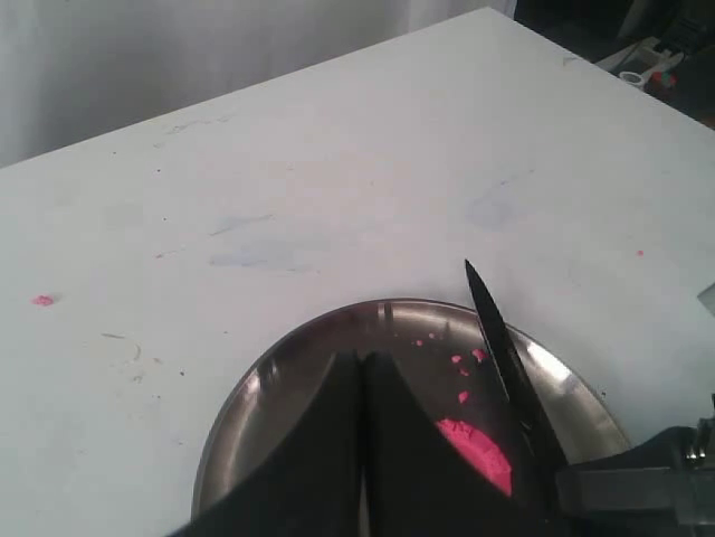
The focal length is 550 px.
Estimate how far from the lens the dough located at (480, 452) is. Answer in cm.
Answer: 33.8
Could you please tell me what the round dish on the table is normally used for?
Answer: It is normally used for holding or serving things such as food.
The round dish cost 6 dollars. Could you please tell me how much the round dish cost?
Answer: 6 dollars
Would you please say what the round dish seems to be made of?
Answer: It seems to be made of shiny metal.
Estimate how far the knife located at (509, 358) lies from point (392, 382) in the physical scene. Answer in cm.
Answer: 30.4
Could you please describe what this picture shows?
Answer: A round dish with a bright pink lump and some crumbs in it sits on a white surface, with a black pointed tool over the dish and dark gripper parts in the foreground.
